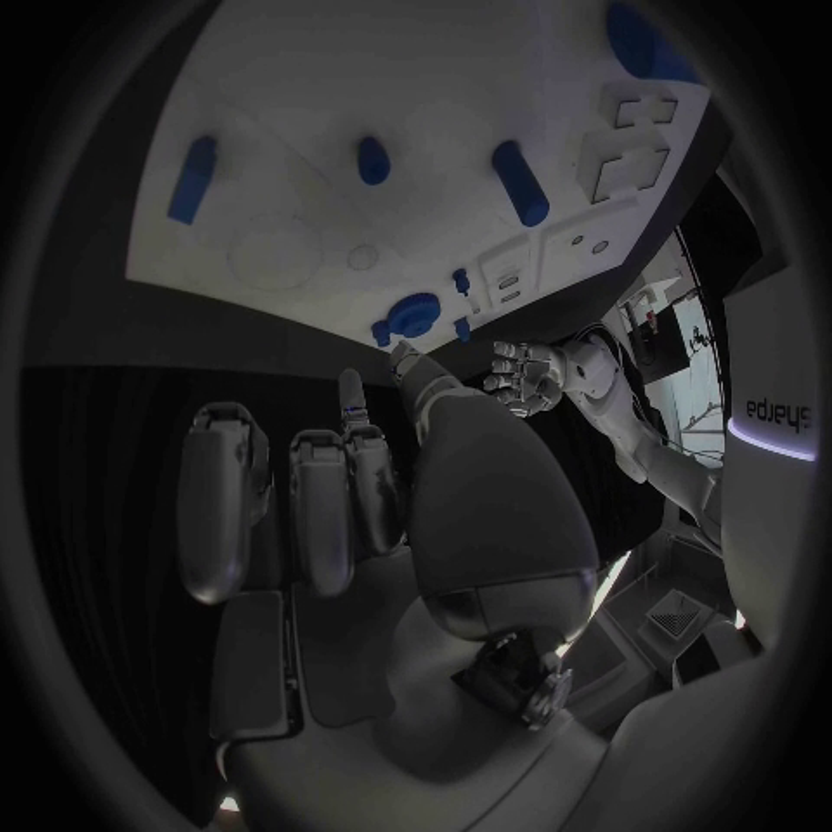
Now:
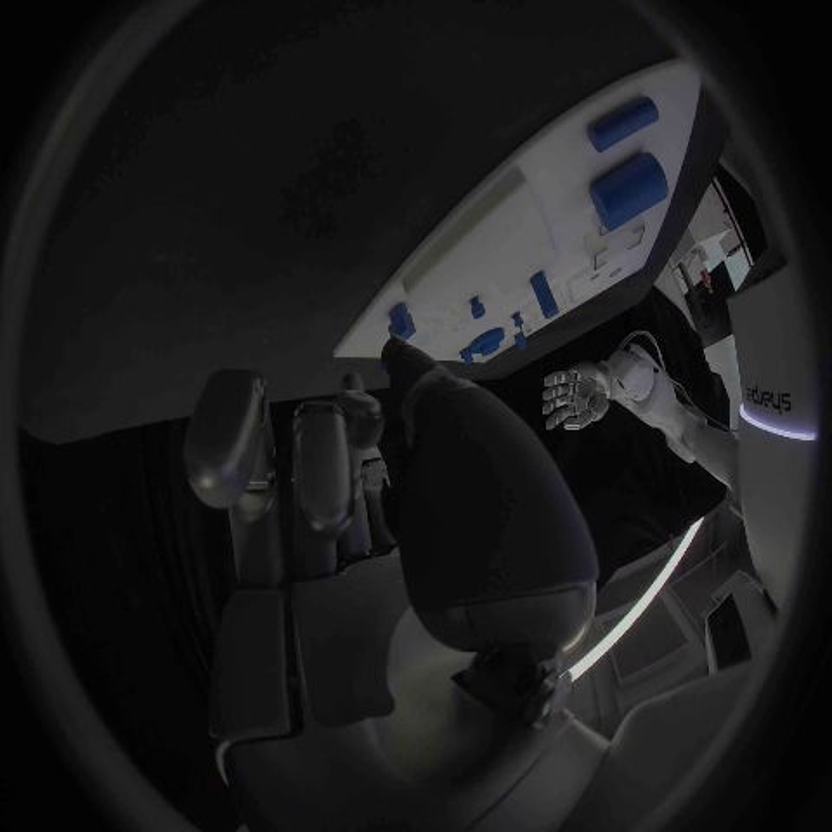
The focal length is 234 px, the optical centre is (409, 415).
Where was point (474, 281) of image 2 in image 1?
[379, 91]
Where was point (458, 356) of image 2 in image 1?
[371, 333]
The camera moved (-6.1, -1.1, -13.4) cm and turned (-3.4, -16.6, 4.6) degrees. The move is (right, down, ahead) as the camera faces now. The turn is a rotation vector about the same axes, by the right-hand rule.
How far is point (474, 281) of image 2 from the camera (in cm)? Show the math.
In image 1: (379, 91)
Lens distortion: too large to triangulate
Depth by eye ≈ 18.6 cm
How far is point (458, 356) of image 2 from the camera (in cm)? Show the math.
In image 1: (371, 333)
Lens distortion: too large to triangulate
Depth by eye ≈ 41.0 cm
